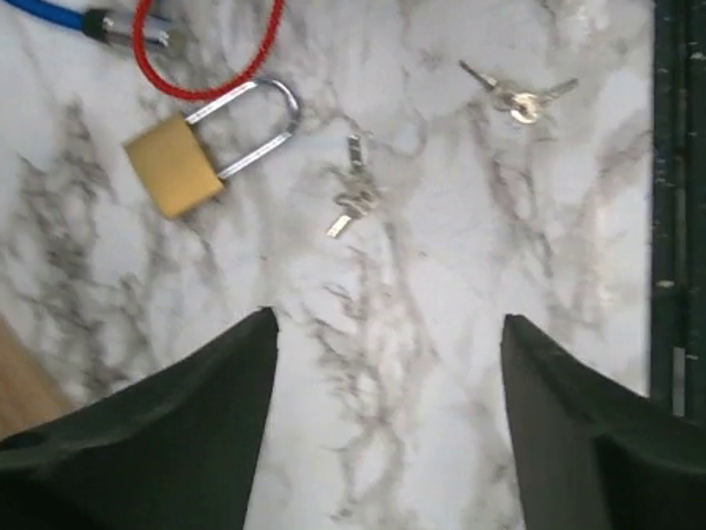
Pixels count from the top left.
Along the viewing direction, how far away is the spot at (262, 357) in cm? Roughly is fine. About 14 centimetres from the camera.
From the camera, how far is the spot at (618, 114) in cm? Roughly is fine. Roughly 38 centimetres.
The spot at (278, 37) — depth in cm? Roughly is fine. 40 centimetres, roughly.
